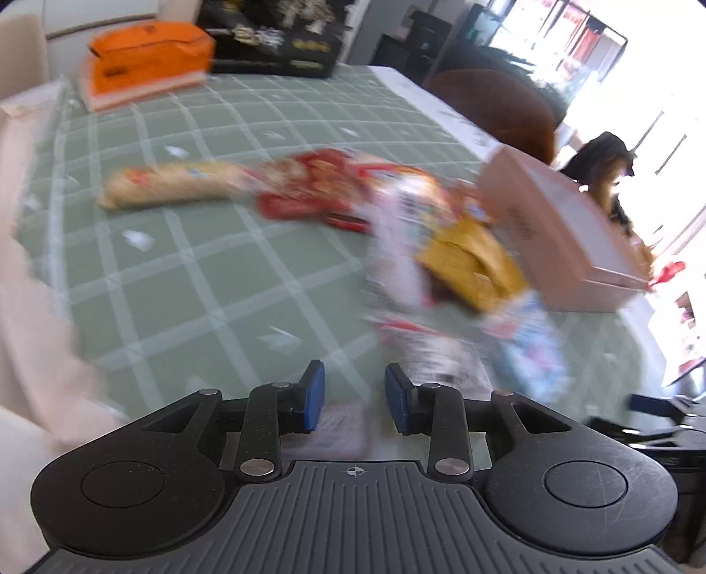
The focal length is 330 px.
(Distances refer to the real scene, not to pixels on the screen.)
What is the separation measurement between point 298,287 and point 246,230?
5.7cm

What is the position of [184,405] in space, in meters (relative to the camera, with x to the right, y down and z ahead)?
(-0.048, 0.032, 0.081)

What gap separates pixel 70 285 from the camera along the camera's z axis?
14.3 cm

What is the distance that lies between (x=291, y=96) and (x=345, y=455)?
1.360 ft

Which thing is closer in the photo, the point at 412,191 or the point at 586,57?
the point at 412,191

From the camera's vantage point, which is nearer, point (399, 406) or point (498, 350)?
point (399, 406)

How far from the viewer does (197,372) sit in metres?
0.151

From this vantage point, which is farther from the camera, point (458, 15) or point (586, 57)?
point (586, 57)

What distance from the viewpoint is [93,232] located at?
0.169 metres

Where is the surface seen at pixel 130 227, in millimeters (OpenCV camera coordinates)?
(-150, -43, 183)

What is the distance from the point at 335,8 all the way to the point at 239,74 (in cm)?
18.9

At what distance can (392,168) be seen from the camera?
0.280 meters

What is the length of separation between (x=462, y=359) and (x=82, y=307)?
0.227 meters

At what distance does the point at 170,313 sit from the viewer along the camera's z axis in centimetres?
16.3

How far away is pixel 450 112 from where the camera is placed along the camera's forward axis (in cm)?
57.7

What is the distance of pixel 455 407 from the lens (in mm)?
85

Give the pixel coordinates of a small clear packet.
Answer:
[340,426]

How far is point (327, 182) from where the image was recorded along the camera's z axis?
0.246m
